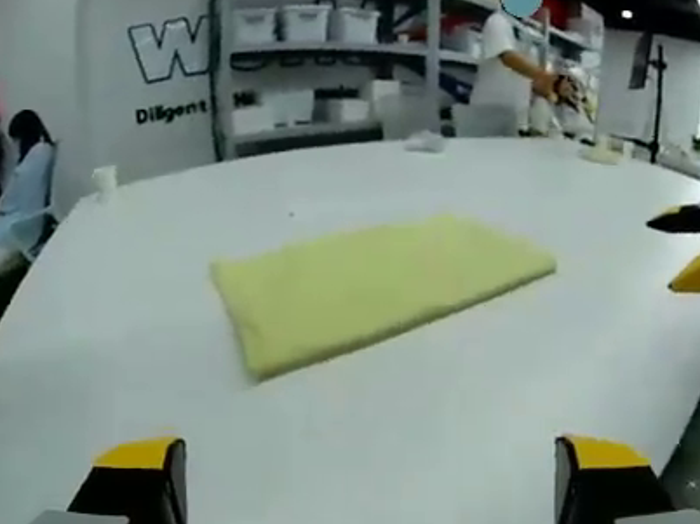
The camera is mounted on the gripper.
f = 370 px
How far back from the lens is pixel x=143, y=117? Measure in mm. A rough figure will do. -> 2183 mm
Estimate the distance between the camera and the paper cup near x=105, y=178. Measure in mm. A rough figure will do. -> 775 mm
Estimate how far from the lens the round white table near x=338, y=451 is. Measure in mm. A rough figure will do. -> 207 mm
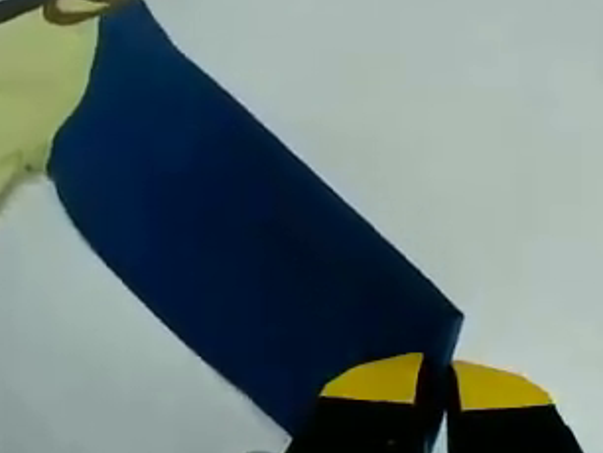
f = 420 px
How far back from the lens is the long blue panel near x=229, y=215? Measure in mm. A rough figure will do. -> 237 mm
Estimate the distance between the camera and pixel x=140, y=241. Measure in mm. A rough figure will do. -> 230 mm
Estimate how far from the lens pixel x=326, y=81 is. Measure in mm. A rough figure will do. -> 301 mm
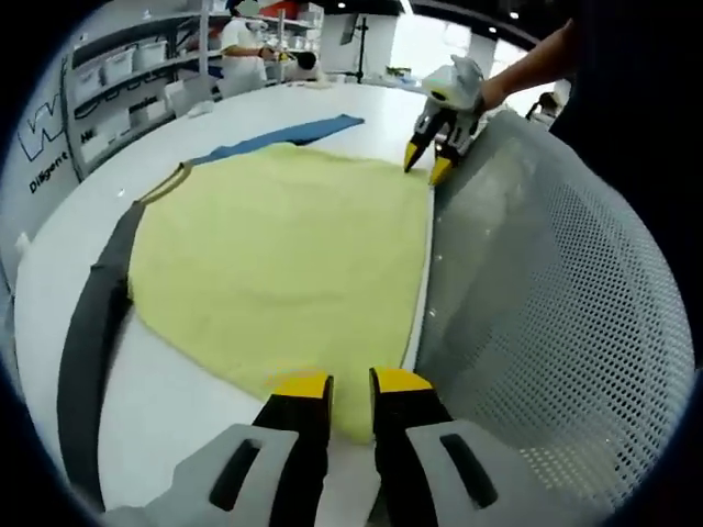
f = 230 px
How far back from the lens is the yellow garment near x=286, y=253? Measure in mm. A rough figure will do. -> 210 mm
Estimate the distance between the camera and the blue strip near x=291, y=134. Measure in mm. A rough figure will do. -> 437 mm
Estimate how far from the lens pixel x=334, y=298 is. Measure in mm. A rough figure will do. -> 184 mm
